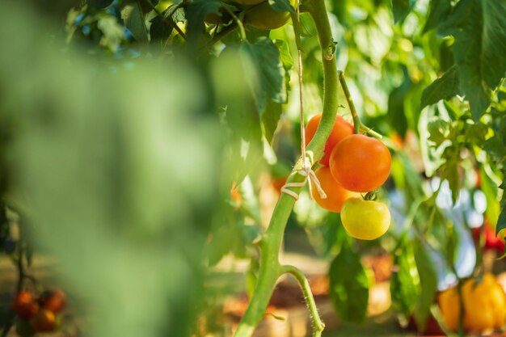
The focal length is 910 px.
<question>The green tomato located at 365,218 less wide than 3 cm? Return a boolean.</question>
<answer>false</answer>
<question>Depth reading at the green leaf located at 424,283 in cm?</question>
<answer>~132.4 cm</answer>
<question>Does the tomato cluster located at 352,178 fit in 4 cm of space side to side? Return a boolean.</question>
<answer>false</answer>
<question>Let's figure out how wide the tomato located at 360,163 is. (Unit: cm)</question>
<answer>~6.1 cm</answer>
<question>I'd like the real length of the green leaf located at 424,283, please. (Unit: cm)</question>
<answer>~12.8 cm</answer>
